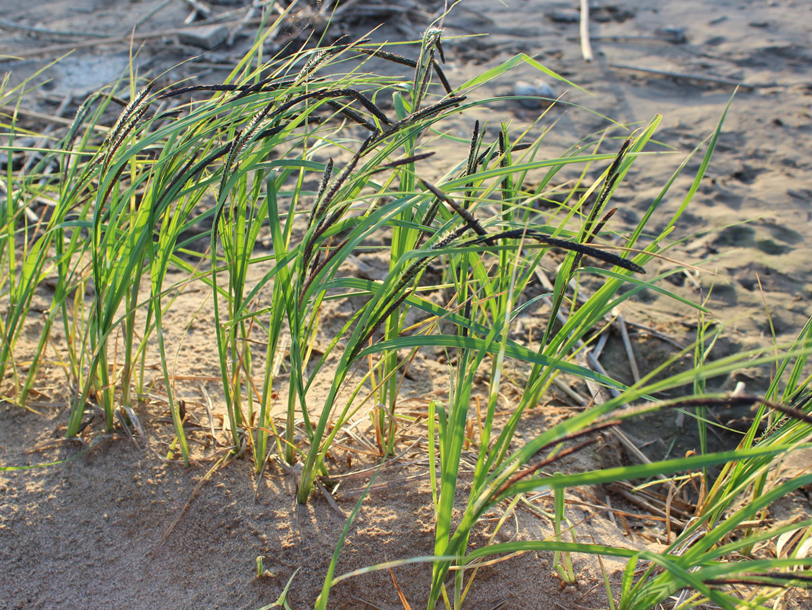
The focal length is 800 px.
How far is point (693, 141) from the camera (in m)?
1.190
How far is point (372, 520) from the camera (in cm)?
61.4
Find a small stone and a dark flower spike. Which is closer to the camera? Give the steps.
Small stone: pixel (204, 36), depth ~ 153.0 cm
Dark flower spike: pixel (560, 245), depth ~ 48.4 cm
Compare the depths: 48.4 < 153.0
Answer: dark flower spike
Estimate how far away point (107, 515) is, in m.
0.614
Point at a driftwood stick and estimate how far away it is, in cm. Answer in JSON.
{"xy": [693, 76], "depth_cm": 139.8}
